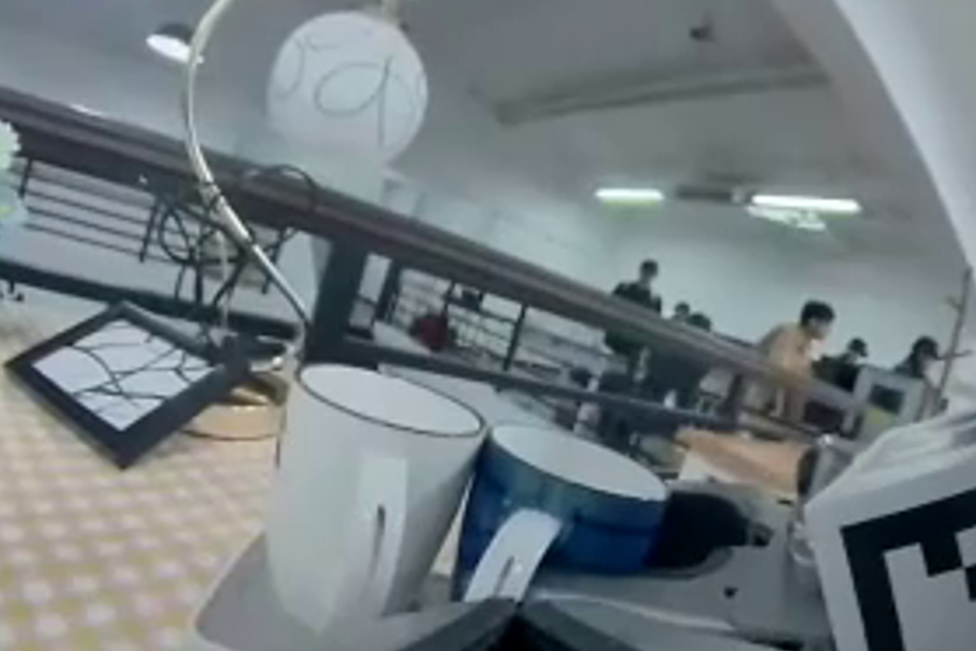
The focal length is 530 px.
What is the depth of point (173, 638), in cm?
16.8
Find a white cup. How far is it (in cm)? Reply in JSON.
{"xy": [376, 456], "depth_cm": 16.5}
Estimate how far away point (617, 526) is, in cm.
17.7
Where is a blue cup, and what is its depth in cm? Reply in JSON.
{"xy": [603, 498], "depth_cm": 17.6}
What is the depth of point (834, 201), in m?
4.462
